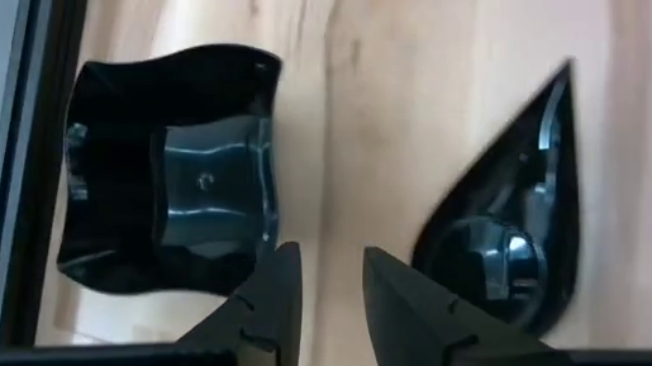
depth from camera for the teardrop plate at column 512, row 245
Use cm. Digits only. 13.6
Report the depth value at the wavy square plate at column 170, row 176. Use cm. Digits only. 17.2
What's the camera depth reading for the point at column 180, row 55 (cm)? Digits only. 14.4
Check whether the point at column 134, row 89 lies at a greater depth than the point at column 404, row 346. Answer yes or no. Yes
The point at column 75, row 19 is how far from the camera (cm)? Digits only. 19.5
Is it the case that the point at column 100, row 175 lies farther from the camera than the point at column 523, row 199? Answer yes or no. Yes
